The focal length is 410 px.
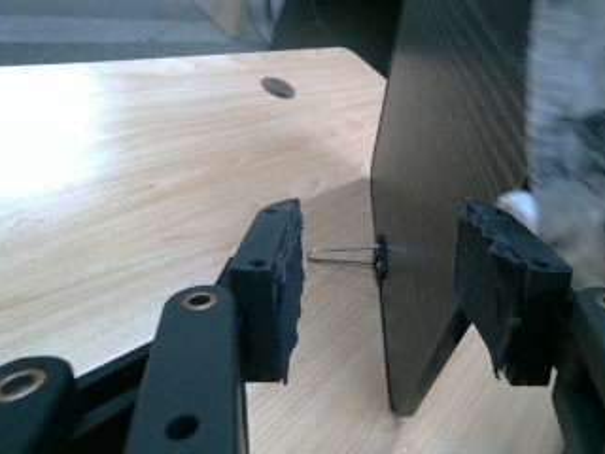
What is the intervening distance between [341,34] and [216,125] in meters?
1.182

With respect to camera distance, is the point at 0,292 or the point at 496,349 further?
the point at 0,292

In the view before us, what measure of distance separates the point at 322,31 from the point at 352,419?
1.496m

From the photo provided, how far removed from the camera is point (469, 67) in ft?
0.713

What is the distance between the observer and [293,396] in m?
0.298

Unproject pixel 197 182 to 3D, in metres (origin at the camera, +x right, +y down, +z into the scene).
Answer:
(-0.099, -0.042, 0.403)

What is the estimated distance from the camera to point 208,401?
0.053m

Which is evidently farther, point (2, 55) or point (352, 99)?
point (2, 55)

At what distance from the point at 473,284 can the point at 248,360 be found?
0.177ft

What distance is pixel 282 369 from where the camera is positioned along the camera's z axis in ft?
0.272

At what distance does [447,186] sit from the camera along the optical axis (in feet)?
0.778

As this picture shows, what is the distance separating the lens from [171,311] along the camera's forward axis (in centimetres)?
7.1

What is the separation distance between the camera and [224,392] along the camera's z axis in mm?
54

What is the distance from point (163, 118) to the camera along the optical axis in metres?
0.446

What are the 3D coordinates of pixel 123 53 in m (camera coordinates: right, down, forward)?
(-0.675, -0.659, 1.619)

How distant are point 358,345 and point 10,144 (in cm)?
33.3

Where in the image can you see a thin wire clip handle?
(345, 252)

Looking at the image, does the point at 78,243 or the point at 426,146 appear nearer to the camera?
the point at 426,146
